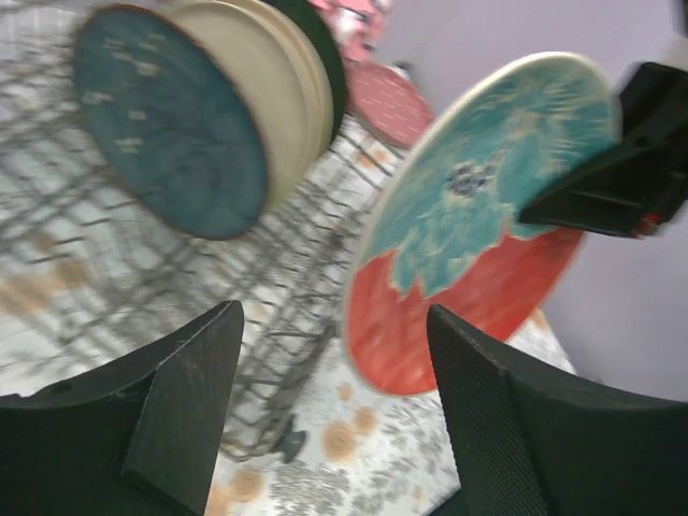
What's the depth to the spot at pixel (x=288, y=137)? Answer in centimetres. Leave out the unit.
41.1

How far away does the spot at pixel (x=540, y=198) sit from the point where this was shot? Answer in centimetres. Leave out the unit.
27.0

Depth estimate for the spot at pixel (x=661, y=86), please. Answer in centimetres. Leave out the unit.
25.2

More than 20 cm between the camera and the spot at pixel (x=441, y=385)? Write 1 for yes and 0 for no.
0

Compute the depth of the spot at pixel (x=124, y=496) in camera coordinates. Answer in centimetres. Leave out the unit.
7.3

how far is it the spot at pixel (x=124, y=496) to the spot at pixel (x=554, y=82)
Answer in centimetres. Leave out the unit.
23.4

